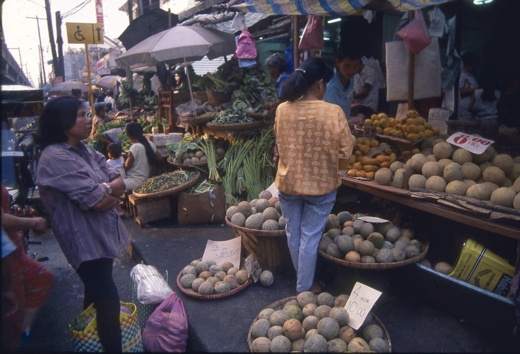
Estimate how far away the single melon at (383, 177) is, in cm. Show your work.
Edge pixels: (374, 176), (393, 176)
Real size ≈ 17.5 cm
Size in the image = 393 - 374 = 19 px
Focal length ≈ 350 px
Distance from the camera = focal length × real size / size in the image = 350 × 17.5 / 19 = 322.4 cm
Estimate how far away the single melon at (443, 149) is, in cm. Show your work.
Edge pixels: (432, 150), (452, 150)
Real size ≈ 18.2 cm
Size in the image = 452 - 432 = 20 px
Distance from the camera = focal length × real size / size in the image = 350 × 18.2 / 20 = 318.5 cm
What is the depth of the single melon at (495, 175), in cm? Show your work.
Edge pixels: (482, 172), (505, 178)
Real size ≈ 19.2 cm
Size in the image = √((505 - 482)² + (178 - 172)²) = 24 px
Distance from the camera = focal length × real size / size in the image = 350 × 19.2 / 24 = 280.0 cm
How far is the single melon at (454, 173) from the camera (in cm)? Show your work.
Edge pixels: (453, 162), (453, 180)
Real size ≈ 15.3 cm
Size in the image = 180 - 162 = 18 px
Distance from the camera = focal length × real size / size in the image = 350 × 15.3 / 18 = 297.5 cm
